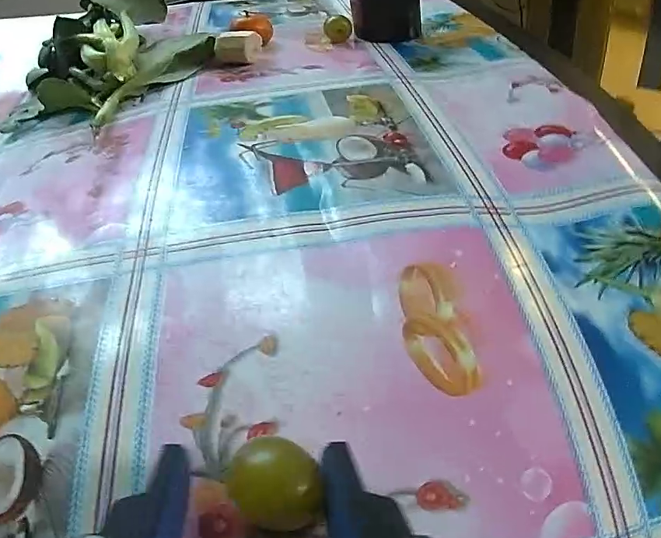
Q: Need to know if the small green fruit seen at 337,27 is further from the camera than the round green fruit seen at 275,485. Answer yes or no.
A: Yes.
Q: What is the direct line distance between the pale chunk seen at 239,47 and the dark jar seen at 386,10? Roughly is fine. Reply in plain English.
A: ~12 centimetres
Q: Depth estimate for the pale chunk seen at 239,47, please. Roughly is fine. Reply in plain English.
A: Close to 32 centimetres.
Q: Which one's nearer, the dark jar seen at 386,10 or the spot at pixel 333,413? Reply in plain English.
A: The spot at pixel 333,413 is closest.
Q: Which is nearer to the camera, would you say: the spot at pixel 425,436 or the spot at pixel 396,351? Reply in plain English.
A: The spot at pixel 425,436, it seems.
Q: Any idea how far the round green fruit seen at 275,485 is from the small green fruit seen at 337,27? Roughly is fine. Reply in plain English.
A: 35 centimetres
